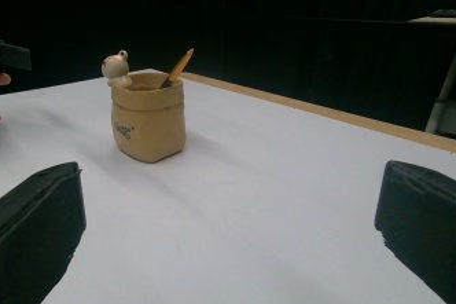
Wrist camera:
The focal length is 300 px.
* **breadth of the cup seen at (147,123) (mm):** 75
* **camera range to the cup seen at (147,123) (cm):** 29.1
